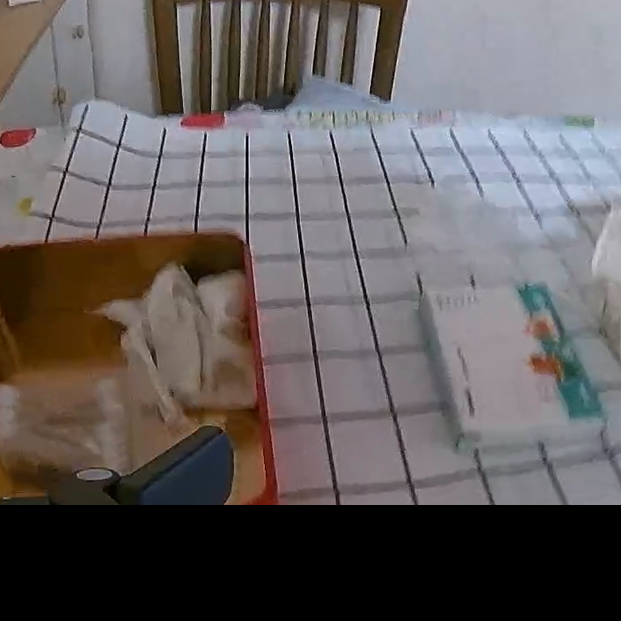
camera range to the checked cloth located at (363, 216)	514 mm
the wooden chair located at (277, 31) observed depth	1214 mm
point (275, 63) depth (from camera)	1244 mm
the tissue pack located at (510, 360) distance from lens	363 mm
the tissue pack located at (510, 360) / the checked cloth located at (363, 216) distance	190 mm
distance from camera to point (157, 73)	1267 mm
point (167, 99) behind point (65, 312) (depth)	835 mm
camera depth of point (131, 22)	1193 mm
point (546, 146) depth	614 mm
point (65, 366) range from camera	397 mm
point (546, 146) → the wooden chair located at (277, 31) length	740 mm
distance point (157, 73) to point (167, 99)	70 mm
